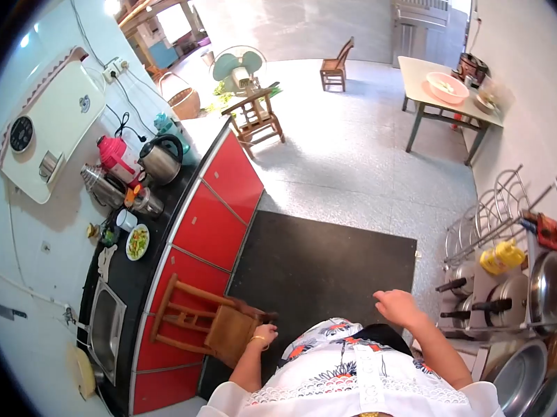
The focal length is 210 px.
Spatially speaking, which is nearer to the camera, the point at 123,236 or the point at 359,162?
the point at 123,236

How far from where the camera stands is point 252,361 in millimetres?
417

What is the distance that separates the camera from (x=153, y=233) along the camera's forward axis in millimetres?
785

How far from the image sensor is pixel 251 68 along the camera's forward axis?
1.21m

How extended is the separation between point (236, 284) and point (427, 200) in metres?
1.43

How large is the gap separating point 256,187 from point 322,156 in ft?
1.89

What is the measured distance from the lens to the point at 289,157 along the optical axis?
1.67 meters

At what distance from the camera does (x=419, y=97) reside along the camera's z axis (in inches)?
37.80

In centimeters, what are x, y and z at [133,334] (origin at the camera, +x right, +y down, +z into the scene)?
(-60.8, 50.3, 60.6)

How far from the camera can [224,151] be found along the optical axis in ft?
3.55

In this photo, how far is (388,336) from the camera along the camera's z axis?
39.2 centimetres

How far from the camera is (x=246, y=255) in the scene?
1.35 meters

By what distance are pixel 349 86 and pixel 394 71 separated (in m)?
0.77

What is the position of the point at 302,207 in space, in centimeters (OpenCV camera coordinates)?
(16.2, -0.6, 144.7)

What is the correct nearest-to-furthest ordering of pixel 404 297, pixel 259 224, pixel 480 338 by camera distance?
pixel 404 297 → pixel 480 338 → pixel 259 224

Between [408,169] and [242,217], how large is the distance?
49.06 inches

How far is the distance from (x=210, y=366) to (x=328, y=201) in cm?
140.6

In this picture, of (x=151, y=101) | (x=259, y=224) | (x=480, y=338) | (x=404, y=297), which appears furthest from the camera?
(x=259, y=224)

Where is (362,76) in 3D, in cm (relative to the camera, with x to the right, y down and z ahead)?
(90.2, -149.7, 193.1)

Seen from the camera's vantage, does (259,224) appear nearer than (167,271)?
No

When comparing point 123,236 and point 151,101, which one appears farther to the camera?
point 151,101

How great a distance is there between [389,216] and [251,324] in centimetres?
106.4

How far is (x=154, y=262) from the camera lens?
748 mm
